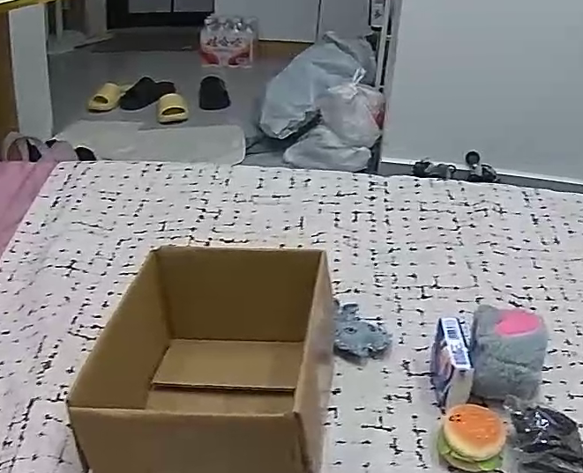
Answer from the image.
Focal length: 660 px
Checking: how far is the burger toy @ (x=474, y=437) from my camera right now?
44.6cm

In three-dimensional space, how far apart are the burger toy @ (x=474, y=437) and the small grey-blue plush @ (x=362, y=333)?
15.9cm

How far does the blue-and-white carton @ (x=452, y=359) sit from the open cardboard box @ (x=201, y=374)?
21.1cm

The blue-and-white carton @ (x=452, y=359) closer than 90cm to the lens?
Yes

